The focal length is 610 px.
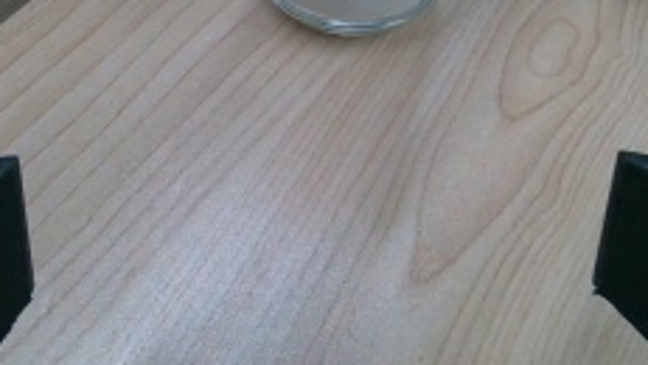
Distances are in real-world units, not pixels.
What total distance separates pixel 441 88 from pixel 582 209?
0.055 meters

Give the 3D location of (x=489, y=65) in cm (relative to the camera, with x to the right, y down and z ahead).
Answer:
(5.5, -4.0, 21.2)

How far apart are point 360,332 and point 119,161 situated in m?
0.086

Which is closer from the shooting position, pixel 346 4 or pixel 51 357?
pixel 51 357

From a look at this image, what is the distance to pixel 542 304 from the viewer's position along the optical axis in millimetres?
169

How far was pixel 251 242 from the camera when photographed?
17.1cm

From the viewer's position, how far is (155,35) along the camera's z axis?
0.206 m

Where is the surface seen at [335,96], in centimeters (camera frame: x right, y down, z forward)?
(0.3, -2.8, 19.9)

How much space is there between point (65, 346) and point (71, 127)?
6.9 cm

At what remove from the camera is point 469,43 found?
0.217 m

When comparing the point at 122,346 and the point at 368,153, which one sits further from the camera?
the point at 368,153

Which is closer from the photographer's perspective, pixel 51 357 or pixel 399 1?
pixel 51 357

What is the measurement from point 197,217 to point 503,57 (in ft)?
0.386

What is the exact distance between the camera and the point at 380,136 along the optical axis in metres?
0.193

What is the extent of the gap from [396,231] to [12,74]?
0.442 ft

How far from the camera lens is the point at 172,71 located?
19.9cm

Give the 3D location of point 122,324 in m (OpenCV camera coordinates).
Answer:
(-0.053, 0.037, 0.156)

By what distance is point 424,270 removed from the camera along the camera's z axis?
0.171m

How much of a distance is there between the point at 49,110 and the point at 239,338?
0.314ft

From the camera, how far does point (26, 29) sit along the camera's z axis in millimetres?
201

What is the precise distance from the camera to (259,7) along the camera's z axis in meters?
0.218
